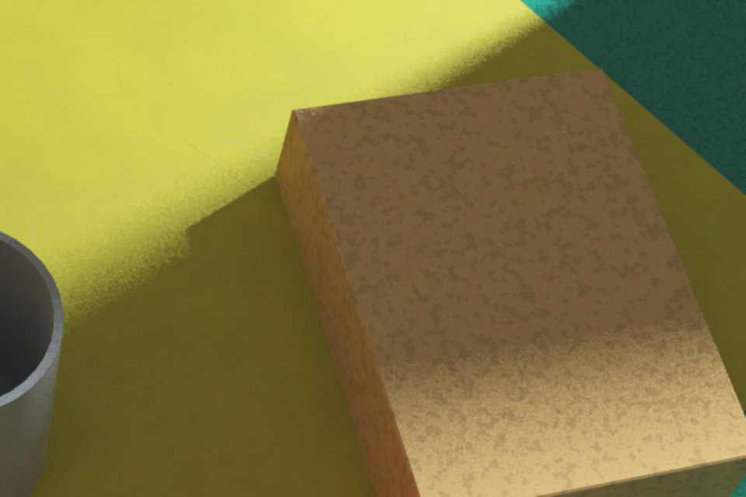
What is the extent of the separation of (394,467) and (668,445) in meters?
0.098

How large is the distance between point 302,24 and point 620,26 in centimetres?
13.8

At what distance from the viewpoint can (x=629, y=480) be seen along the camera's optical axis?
77.7 centimetres

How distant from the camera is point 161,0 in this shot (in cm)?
90.7

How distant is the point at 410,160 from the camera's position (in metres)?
0.832

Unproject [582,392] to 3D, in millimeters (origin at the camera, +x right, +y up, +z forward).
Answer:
(75, -51, 792)

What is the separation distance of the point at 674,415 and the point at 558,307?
2.26 inches

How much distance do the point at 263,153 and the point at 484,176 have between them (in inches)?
3.77

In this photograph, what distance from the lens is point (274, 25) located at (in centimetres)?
91.1

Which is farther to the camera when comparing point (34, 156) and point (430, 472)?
point (34, 156)

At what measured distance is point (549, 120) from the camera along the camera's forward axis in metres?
0.854

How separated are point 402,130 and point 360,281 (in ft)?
0.231

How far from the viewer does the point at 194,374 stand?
0.819 metres

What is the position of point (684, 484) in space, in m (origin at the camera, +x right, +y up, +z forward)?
(0.112, -0.085, 0.797)

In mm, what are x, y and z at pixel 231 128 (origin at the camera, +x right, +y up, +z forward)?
(-56, 48, 880)

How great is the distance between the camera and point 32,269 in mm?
729

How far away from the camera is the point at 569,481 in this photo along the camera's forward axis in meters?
0.772

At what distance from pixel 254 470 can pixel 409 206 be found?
11.2cm

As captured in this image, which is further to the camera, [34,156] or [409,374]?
[34,156]

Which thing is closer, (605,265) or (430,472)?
(430,472)

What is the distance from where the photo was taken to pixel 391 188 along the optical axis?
0.823 m
